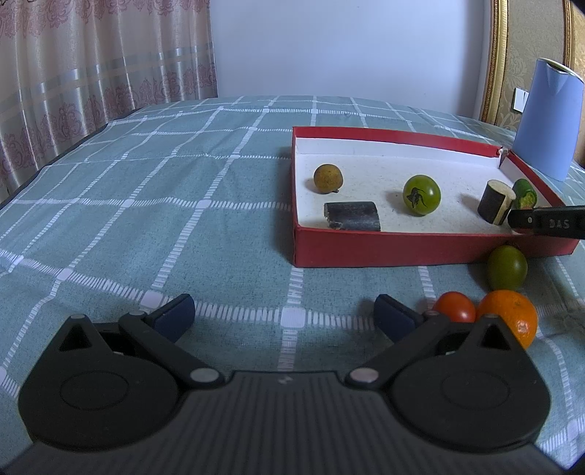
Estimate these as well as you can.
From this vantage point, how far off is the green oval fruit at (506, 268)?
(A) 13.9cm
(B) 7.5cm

(A)

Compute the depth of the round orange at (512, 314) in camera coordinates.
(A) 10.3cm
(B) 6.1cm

(A)

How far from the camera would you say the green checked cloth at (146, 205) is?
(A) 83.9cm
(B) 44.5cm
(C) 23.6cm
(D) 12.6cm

(C)

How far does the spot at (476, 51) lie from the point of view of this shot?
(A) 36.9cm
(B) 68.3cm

(B)

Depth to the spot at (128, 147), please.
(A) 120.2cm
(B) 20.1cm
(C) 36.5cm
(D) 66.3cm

(C)

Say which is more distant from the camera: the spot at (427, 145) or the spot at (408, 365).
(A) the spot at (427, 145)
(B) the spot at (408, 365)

(A)

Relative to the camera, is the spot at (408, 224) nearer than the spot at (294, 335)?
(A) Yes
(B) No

(B)

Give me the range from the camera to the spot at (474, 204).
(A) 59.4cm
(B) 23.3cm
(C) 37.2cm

(B)

